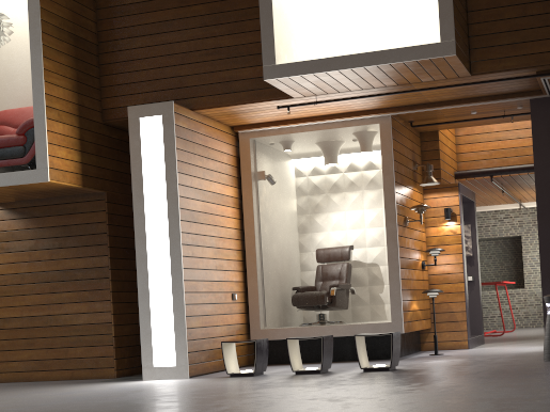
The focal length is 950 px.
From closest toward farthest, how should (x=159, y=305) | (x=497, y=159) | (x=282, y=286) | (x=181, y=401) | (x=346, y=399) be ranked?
(x=346, y=399) < (x=181, y=401) < (x=159, y=305) < (x=282, y=286) < (x=497, y=159)

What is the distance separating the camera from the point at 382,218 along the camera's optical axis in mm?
13334

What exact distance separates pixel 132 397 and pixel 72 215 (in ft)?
12.7

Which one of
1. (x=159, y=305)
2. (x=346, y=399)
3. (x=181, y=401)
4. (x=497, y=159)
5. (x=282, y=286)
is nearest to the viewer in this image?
(x=346, y=399)

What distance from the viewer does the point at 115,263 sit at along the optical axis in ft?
38.0

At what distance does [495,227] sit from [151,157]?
11548mm

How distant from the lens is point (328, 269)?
1307cm

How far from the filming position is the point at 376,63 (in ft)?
31.2

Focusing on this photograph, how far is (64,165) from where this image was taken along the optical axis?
1079cm

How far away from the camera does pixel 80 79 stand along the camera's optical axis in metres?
11.3

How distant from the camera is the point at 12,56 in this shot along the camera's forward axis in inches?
480

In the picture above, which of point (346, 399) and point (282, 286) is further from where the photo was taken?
point (282, 286)

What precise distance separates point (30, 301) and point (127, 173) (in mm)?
1971

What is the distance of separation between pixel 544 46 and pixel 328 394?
4649 mm

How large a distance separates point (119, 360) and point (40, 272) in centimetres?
148

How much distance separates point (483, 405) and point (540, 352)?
5410mm

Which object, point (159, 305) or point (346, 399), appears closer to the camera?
point (346, 399)

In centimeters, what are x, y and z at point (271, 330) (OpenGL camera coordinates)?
(-4, -158, -1200)

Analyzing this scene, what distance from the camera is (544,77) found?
32.9 ft

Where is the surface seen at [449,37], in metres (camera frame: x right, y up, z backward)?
(1.69, 1.63, -9.26)

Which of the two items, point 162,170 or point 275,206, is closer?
point 162,170

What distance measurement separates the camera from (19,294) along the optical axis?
1187 centimetres

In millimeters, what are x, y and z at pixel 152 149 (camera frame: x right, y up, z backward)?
(-1360, 614, -10820)
